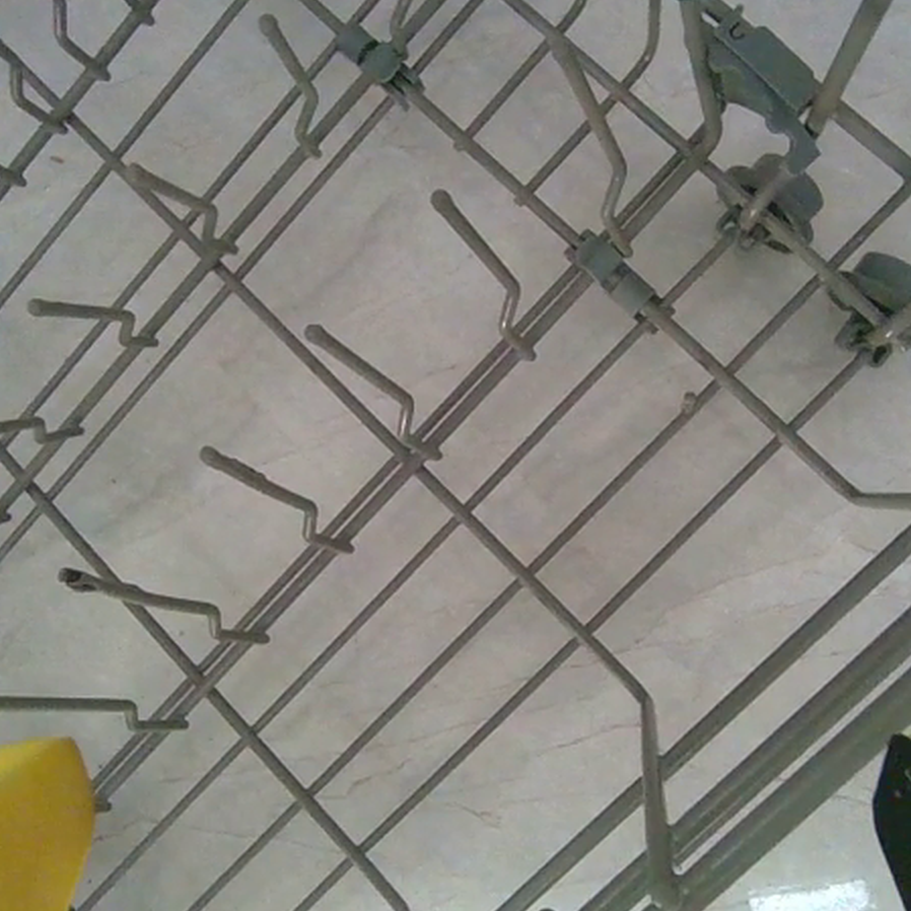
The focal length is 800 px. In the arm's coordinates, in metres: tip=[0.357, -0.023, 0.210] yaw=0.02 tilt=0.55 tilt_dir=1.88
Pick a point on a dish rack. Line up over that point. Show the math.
Dish rack: at (384, 39)
Going straight down, the gripper lands at: (572, 621)
Gap right in the picture ≈ -0.068 m
Gap up in the picture ≈ 0.220 m
Picture right, in the arm's axes = (cos(yaw), sin(yaw)) = (cos(0.02), sin(0.02)) = (1.000, 0.020)
Picture up, in the arm's axes = (-sin(yaw), cos(yaw)) = (-0.020, 1.000)
Move = gap right × picture right + gap up × picture up = -0.068 × (1.000, 0.020) + 0.220 × (-0.020, 1.000) = (-0.072, 0.219) m
Goal = tip + move = (0.357, -0.023) + (-0.072, 0.219) = (0.285, 0.196) m
Length of the move = √((-0.072)² + 0.219²) = 0.231 m
Lined up already (within 0.02 m)? 0.231 ≥ 0.02, so no
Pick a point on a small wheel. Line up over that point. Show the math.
Small wheel: at (798, 201)
Going straight down, the gripper lands at: (572, 621)
Gap right in the picture ≈ 0.074 m
Gap up in the picture ≈ 0.131 m
Picture right, in the arm's axes = (cos(yaw), sin(yaw)) = (cos(0.02), sin(0.02)) = (1.000, 0.020)
Picture up, in the arm's axes = (-sin(yaw), cos(yaw)) = (-0.020, 1.000)
Move = gap right × picture right + gap up × picture up = 0.074 × (1.000, 0.020) + 0.131 × (-0.020, 1.000) = (0.071, 0.132) m
Goal = tip + move = (0.357, -0.023) + (0.071, 0.132) = (0.428, 0.109) m
Length of the move = √(0.071² + 0.132²) = 0.150 m
Lined up already (within 0.02 m)? 0.150 ≥ 0.02, so no
